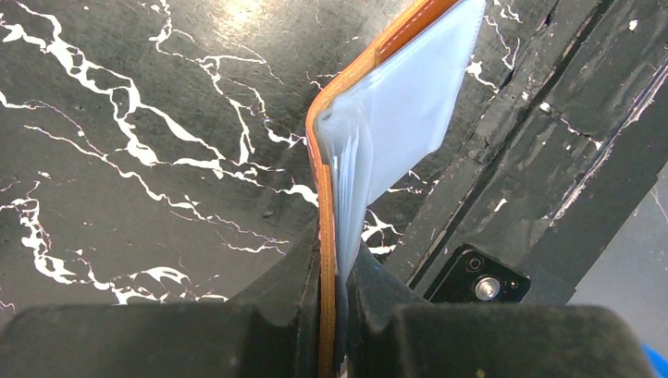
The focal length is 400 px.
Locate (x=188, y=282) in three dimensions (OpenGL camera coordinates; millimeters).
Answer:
(-105, -67, -290)

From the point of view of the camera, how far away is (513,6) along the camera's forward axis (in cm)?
25.4

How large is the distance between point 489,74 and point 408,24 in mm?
175

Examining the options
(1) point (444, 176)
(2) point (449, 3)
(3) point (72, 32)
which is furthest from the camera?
(1) point (444, 176)

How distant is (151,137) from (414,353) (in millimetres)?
261

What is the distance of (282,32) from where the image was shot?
0.804ft

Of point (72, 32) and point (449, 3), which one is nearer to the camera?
point (449, 3)

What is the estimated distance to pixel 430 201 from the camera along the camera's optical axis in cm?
29.2

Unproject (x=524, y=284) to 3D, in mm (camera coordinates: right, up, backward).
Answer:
(153, -77, -319)

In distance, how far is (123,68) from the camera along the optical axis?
242 millimetres

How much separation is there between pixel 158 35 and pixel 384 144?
6.65 inches

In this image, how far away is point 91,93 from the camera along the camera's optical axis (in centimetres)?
24.5

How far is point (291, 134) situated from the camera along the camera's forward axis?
0.265m

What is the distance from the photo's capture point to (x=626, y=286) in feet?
1.082

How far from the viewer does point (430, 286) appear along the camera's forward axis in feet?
1.030

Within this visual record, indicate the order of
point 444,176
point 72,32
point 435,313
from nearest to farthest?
1. point 435,313
2. point 72,32
3. point 444,176

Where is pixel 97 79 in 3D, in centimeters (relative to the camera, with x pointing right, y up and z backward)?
(-14.4, 6.7, -24.3)

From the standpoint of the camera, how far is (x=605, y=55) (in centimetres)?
27.3

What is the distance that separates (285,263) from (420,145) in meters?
0.105

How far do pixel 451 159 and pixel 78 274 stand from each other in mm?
274

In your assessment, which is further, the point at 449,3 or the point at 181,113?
the point at 181,113

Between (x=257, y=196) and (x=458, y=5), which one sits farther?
(x=257, y=196)

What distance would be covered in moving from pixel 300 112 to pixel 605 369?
243mm
